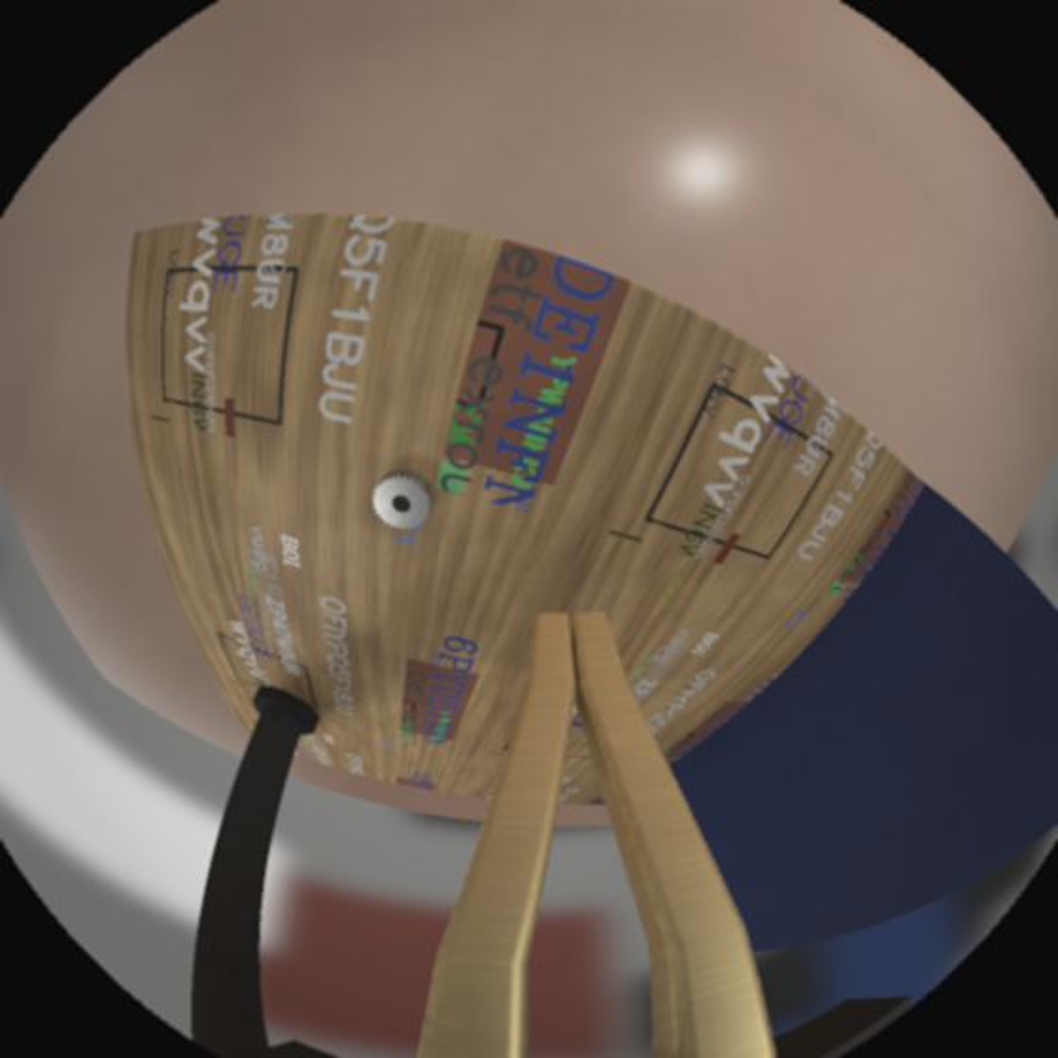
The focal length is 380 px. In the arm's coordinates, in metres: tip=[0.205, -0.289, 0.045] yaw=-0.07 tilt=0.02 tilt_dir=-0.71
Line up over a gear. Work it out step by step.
Gear: pixel (397, 507)
Going straight down, the gripper lands at: (546, 448)
Gap right in the picture ~ -0.088 m
Gap up in the picture ~ -0.031 m
Picture right, in the arm's axes = (cos(yaw), sin(yaw)) = (cos(-0.07), sin(-0.07)) = (0.998, -0.070)
Picture up, in the arm's axes = (-sin(yaw), cos(yaw)) = (0.070, 0.998)
Move = gap right * picture right + gap up * picture up = -0.088 * (0.998, -0.070) + (-0.031) * (0.070, 0.998) = (-0.090, -0.025) m
New position = tip + move = (0.205, -0.289) + (-0.090, -0.025) = (0.115, -0.314) m
Length of the move = sqrt((-0.090)**2 + (-0.025)**2) = 0.093 m
Lined up before the move (within 0.02 m)? 0.093 >= 0.02, so no
